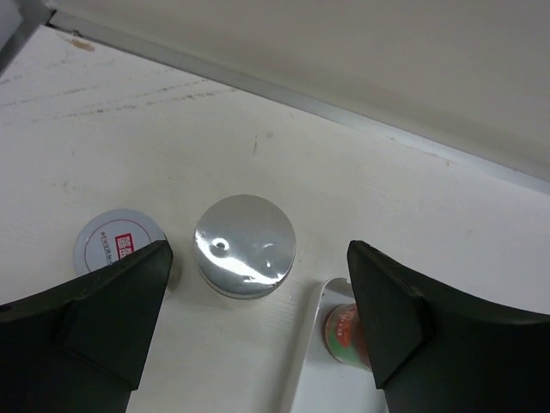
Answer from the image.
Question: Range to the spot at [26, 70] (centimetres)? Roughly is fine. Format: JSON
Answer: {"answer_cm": 37}

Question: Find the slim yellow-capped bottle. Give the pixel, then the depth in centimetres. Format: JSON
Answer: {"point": null, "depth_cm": null}

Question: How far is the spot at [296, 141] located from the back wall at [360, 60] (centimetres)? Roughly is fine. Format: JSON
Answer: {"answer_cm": 11}

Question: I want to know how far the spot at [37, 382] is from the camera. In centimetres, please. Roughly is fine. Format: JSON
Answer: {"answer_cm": 7}

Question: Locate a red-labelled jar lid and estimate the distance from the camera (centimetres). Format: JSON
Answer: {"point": [119, 245], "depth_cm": 23}

